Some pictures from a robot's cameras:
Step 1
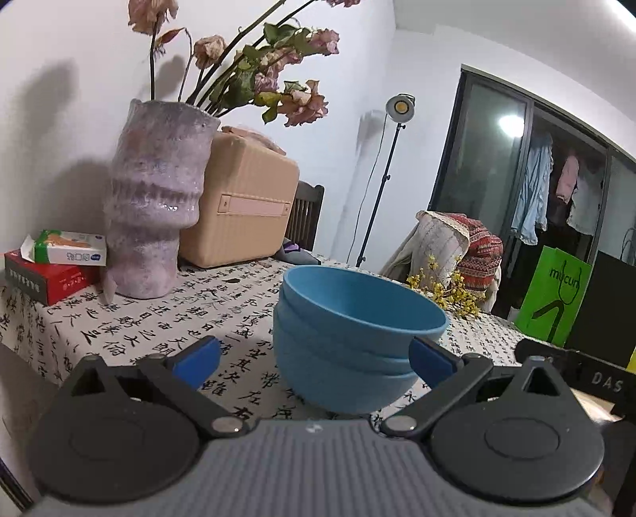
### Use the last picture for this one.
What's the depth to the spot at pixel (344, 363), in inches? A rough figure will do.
Depth: 8 inches.

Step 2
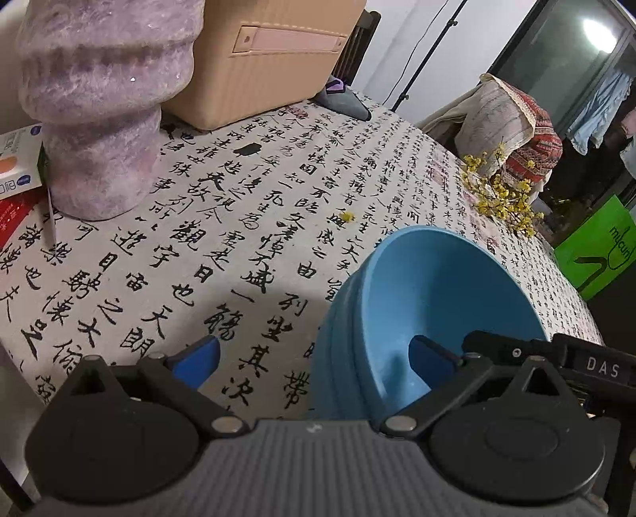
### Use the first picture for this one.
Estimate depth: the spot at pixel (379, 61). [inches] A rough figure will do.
It's about 70 inches away.

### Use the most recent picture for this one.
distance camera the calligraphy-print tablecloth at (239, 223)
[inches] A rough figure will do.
That's 10 inches.

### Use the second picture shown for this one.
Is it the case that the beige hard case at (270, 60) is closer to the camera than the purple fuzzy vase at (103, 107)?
No

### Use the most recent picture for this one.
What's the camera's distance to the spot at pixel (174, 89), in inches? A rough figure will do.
Its depth is about 6 inches.

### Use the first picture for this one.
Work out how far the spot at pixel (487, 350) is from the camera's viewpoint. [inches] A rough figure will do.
Estimated at 20 inches.

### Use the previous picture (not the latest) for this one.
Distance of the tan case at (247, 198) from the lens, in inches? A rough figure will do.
About 21 inches.

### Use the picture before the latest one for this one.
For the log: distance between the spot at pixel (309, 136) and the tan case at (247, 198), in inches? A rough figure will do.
Somewhere around 30 inches.

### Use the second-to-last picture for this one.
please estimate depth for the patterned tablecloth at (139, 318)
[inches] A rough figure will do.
Maybe 12 inches.

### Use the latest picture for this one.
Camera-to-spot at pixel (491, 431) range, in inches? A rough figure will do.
Close to 2 inches.

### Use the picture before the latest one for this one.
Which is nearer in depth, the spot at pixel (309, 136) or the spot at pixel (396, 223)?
The spot at pixel (309, 136) is in front.

